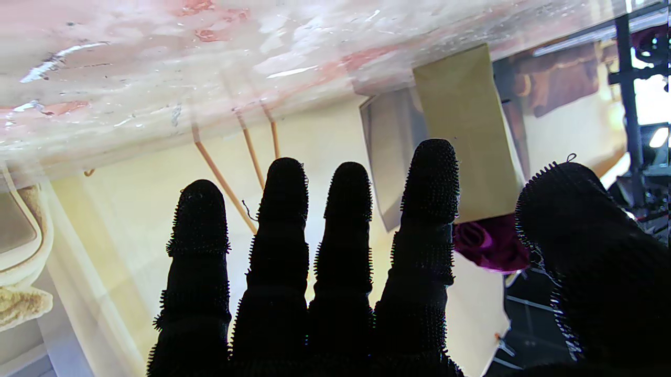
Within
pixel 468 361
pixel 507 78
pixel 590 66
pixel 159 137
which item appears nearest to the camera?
pixel 159 137

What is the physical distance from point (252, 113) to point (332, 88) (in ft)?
0.378

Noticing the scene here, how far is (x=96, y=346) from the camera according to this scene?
45.4 cm

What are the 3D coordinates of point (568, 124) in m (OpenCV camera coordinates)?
(1.500, -0.428, 1.794)

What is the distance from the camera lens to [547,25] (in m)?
0.421

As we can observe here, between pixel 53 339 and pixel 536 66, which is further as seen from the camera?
pixel 536 66

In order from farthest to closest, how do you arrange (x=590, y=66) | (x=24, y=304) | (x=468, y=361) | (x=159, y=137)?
(x=590, y=66) > (x=468, y=361) > (x=24, y=304) > (x=159, y=137)

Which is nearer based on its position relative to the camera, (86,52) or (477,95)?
(86,52)

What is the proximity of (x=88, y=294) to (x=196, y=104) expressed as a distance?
428 mm

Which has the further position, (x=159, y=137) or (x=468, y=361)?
(x=468, y=361)

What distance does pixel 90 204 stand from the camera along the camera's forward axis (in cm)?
47.0

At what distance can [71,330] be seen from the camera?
44.1cm

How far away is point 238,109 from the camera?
332 mm

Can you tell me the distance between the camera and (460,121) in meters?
0.462

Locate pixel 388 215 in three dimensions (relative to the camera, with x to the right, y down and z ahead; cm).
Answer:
(16.9, 7.0, 85.1)

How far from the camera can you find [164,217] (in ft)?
1.739

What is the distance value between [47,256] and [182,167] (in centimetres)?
24.0

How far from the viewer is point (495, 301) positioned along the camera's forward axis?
3.957 ft

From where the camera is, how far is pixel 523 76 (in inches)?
59.10

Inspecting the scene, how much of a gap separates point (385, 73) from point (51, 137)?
0.369 m

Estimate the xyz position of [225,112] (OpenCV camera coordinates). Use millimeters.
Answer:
(-121, -91, 328)

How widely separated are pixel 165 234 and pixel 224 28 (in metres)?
0.506

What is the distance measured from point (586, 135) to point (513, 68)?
984 millimetres
